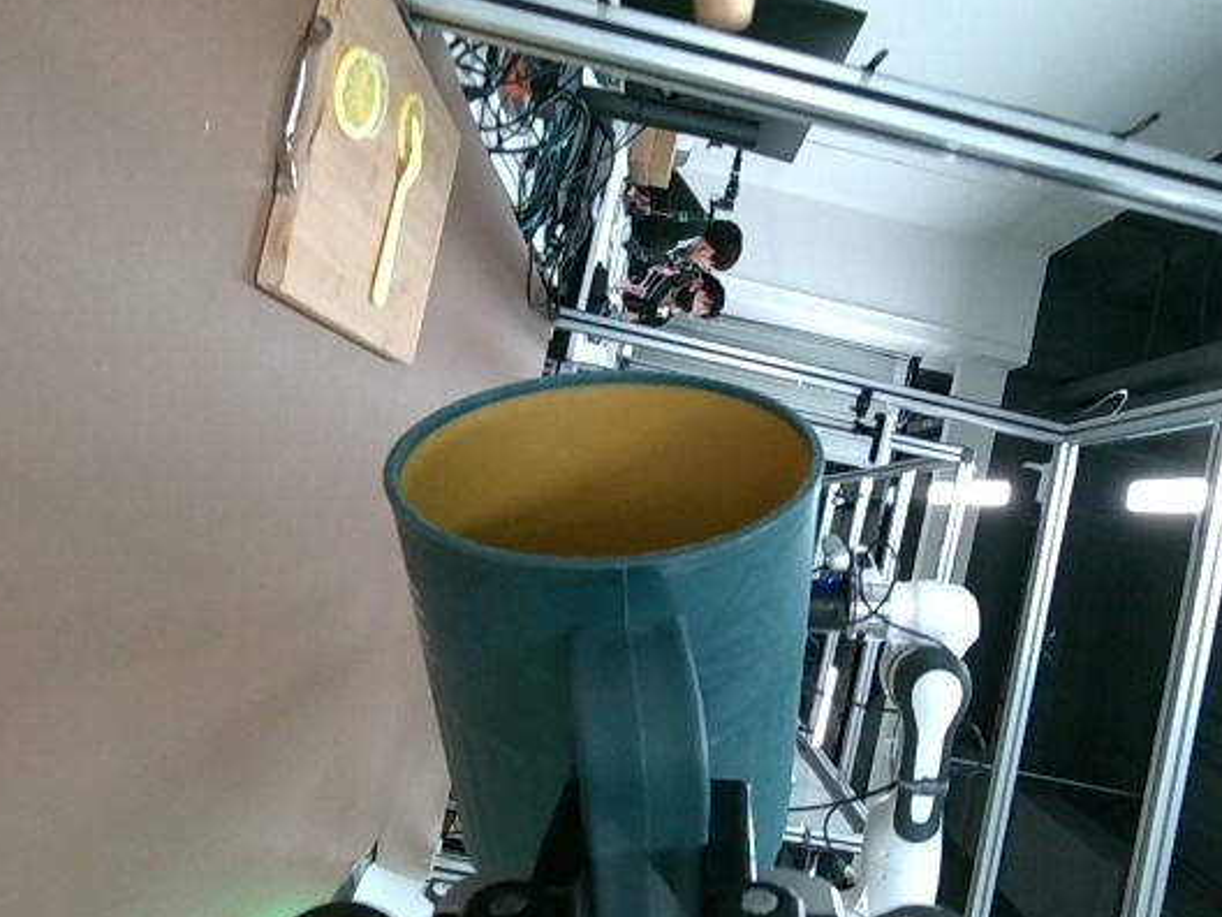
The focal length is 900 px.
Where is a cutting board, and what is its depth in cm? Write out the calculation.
Pixel: (325, 228)
Edge pixels: (332, 327), (395, 9)
Size in the image = √((395 - 332)² + (327 - 9)²) = 324 px
Real size ≈ 24.4 cm
Distance from the camera = focal length · real size / size in the image = 900 · 24.4 / 324 = 67.8 cm
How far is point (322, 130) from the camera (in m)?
0.593
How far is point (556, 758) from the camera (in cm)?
15.3
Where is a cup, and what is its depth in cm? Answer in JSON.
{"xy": [607, 529], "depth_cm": 20.7}
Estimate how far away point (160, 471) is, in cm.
51.4
